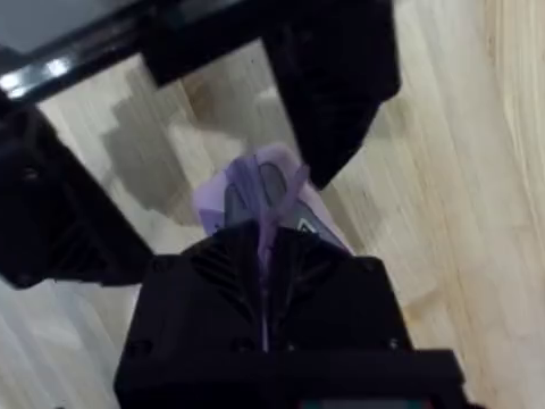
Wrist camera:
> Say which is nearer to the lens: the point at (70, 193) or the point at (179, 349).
the point at (179, 349)
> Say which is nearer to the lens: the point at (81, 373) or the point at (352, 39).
the point at (352, 39)
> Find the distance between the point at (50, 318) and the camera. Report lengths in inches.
approx. 13.3 inches
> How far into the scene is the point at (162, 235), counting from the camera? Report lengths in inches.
approx. 13.0 inches
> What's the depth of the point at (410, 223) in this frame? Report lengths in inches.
approx. 13.5 inches
